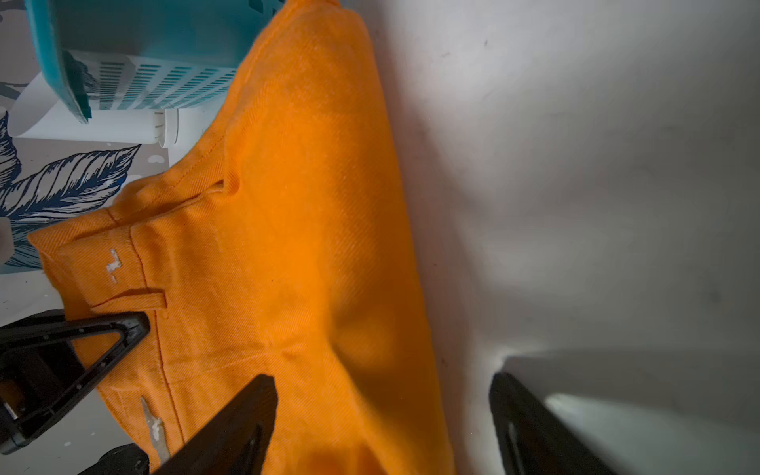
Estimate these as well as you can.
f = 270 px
Tell me whether the orange cloth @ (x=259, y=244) is left or right of the end effector. left
What's the distance from the claw tips to the teal basket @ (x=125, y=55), in m? Number only. 0.188
In this picture, how far from the camera is the orange cloth, in m? Number only. 0.151
